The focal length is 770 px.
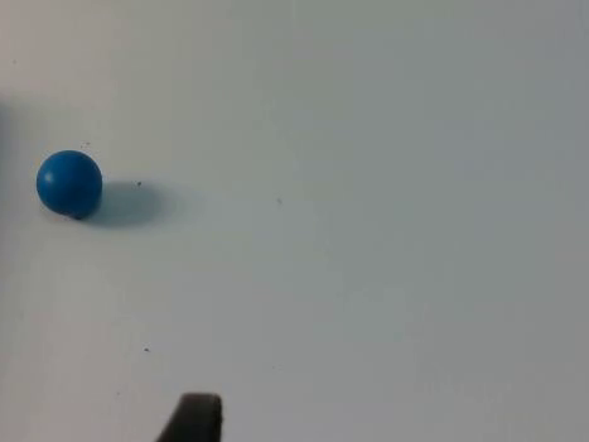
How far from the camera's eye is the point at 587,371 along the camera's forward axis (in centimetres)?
44.0

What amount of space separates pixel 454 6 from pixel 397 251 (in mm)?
290

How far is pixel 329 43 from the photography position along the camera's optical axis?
65.2 centimetres

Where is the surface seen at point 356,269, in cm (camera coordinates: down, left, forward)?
(3.1, -3.9, 48.7)

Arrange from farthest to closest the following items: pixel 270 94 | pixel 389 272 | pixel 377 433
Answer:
pixel 270 94, pixel 389 272, pixel 377 433

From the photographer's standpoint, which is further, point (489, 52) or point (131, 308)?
point (489, 52)

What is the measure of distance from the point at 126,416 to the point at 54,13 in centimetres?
41.0

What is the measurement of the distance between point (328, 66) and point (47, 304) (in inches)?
11.86

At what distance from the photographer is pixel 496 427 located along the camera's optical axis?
16.35 inches

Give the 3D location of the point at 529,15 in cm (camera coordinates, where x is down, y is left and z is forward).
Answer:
(-17.4, -19.8, 67.7)

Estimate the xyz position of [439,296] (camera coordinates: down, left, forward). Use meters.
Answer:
(0.046, -0.088, 0.474)

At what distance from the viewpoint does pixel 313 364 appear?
1.443 ft

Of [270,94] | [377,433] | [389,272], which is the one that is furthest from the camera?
[270,94]

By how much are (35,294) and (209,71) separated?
246mm

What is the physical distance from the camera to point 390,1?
69.3 centimetres

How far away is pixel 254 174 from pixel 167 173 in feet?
0.204

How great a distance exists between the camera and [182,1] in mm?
694

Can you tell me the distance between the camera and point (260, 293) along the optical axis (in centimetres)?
47.3

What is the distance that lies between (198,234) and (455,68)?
0.858ft

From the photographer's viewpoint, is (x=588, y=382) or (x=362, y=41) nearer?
(x=588, y=382)

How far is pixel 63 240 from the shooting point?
1.641ft

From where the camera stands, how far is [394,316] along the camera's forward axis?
463mm

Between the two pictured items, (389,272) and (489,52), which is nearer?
(389,272)
